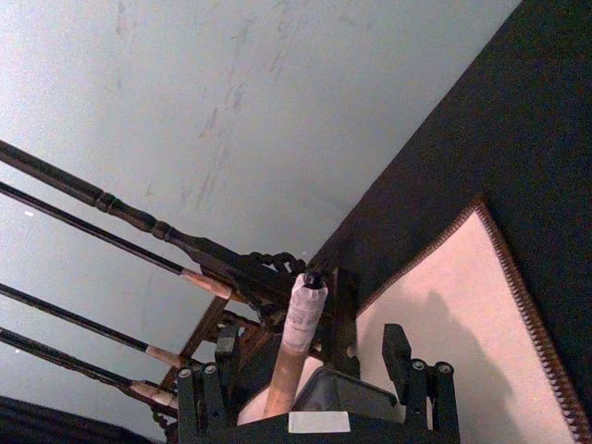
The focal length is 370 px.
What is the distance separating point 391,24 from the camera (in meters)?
0.300

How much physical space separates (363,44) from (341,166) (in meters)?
0.120

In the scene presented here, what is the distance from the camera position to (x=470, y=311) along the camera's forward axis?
7.06 inches

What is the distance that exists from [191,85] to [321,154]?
14.6 centimetres

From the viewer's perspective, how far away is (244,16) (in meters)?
0.311

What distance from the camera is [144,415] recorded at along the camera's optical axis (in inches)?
34.54

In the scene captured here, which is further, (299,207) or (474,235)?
(299,207)

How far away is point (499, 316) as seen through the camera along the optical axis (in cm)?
16.2

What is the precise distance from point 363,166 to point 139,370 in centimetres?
63.7

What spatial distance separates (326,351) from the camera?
24.9 cm

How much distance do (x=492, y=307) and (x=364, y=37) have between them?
0.804ft

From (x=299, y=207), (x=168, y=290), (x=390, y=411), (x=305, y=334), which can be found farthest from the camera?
(x=168, y=290)

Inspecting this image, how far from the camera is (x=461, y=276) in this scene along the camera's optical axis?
0.196 metres

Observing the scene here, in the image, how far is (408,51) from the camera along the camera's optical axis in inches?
12.24

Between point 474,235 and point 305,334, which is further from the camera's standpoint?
point 474,235

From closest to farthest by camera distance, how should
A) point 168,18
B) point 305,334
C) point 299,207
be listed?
point 305,334 → point 168,18 → point 299,207

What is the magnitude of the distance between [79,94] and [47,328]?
1.671 ft

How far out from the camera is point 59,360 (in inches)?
14.37

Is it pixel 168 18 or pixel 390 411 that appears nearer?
pixel 390 411

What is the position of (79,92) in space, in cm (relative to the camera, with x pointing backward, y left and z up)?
(-37.3, 22.2, 13.5)

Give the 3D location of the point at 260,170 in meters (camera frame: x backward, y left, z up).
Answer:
(-0.404, 0.037, 0.057)

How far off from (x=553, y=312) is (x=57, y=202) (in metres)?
0.530

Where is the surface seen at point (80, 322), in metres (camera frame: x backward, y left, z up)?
(-0.317, 0.187, -0.088)
